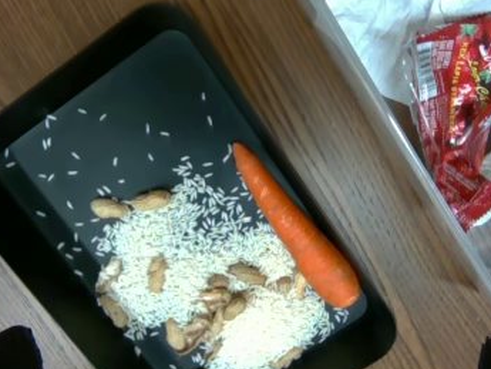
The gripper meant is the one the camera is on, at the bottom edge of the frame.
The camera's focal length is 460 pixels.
You point straight at the red wrapper after moving 125 mm to the right and 1 mm up.
To line the gripper up with the black tray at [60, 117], it needs to move 138 mm to the left.
Only counting the approach direction, the carrot is forward of the fingertip plane by 199 mm.
Centering the tool tip on the carrot calls for a sideways translation of 23 mm to the right.
